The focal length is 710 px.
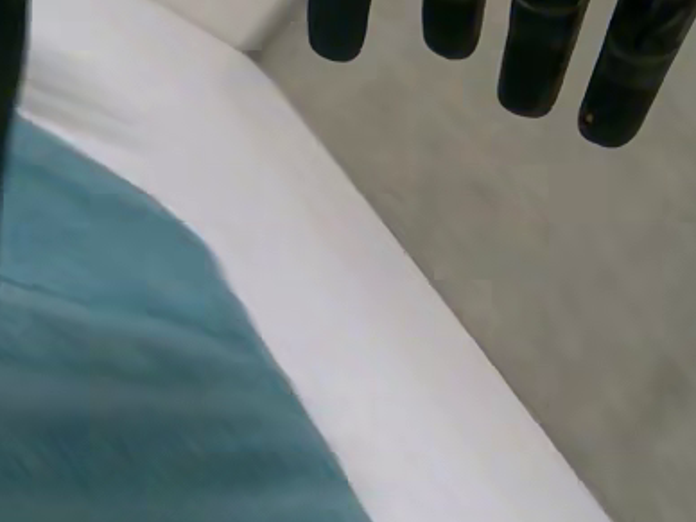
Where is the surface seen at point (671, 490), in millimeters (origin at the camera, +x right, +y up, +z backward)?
(258, -184, -565)

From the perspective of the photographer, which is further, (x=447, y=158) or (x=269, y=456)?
(x=447, y=158)

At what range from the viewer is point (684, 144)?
60.4 cm

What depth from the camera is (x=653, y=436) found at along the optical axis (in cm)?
57.9

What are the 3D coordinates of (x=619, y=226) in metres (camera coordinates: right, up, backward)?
(0.233, 0.029, -0.621)

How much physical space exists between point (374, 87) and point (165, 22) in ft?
0.756

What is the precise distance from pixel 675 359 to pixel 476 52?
0.351m

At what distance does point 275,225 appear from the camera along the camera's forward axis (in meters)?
0.543

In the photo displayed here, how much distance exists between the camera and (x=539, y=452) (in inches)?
22.93

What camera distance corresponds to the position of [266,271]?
46.8 cm

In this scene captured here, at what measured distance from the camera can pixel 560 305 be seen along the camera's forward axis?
63.8 centimetres

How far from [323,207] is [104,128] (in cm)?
23.9

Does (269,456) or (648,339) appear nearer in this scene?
(269,456)

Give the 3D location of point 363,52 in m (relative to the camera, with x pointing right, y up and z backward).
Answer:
(0.016, 0.231, -0.805)

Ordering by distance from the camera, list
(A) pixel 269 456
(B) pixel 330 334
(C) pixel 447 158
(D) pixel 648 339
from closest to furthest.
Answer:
(A) pixel 269 456, (B) pixel 330 334, (D) pixel 648 339, (C) pixel 447 158

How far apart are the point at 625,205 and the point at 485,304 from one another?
15.0cm

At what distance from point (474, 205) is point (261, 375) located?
0.391 m

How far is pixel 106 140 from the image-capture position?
0.451 m

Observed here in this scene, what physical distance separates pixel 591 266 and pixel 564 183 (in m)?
0.080

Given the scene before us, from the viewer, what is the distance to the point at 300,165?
2.297 ft

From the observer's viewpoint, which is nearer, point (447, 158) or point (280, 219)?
point (280, 219)

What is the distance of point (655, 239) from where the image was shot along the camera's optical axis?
0.604 meters

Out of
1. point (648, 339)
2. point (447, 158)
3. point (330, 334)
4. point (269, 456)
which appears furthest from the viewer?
point (447, 158)
